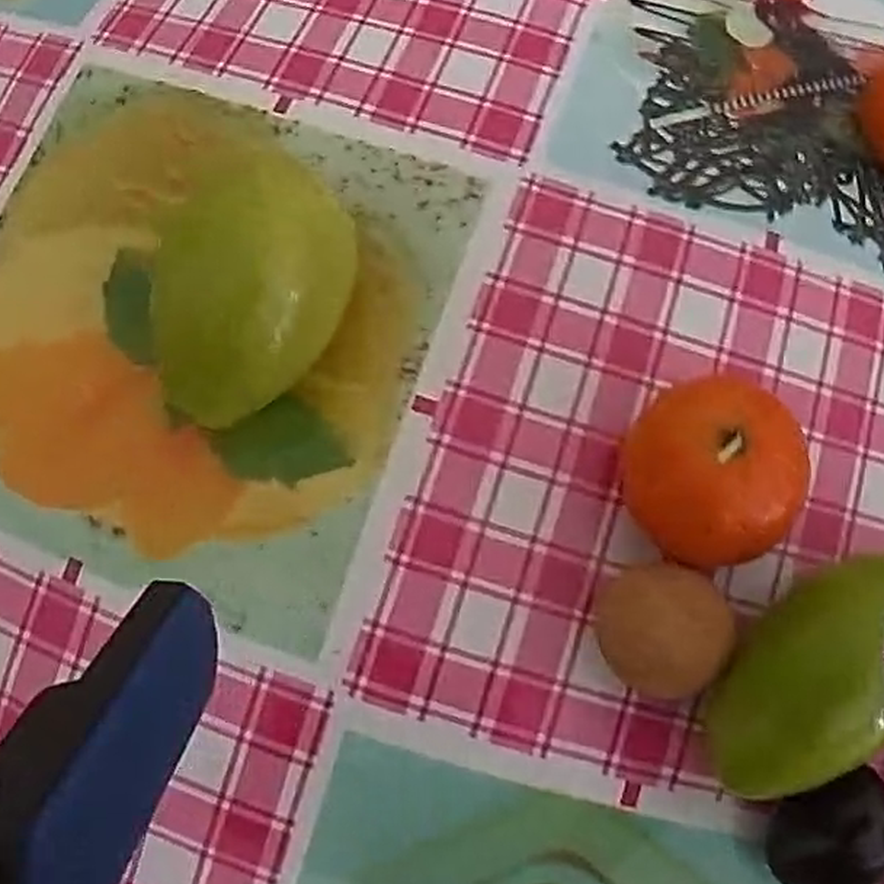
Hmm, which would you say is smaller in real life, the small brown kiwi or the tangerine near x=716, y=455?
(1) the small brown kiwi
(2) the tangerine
1
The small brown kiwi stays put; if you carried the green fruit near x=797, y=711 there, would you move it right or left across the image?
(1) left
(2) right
1
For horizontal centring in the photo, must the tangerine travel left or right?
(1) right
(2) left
2
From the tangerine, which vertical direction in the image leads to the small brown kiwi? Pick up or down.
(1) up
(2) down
2
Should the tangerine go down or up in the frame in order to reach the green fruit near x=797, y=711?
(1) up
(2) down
2
